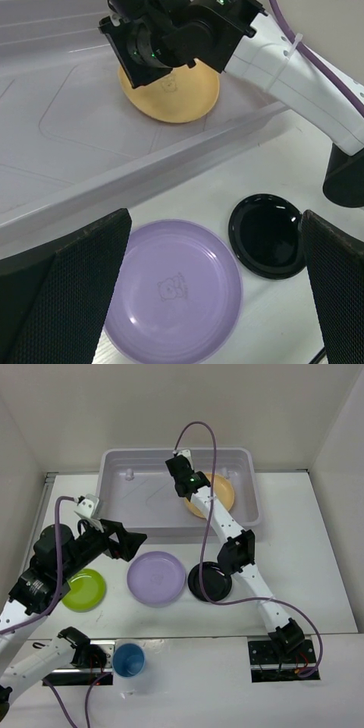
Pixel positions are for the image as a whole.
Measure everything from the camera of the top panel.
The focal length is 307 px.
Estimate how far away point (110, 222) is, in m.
0.12
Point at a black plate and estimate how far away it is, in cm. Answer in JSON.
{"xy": [269, 235], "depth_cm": 51.6}
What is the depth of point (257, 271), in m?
0.47
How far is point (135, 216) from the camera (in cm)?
48.0
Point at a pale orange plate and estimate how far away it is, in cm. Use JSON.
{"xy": [175, 95], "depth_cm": 62.1}
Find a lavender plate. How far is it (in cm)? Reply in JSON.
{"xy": [175, 290], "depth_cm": 43.5}
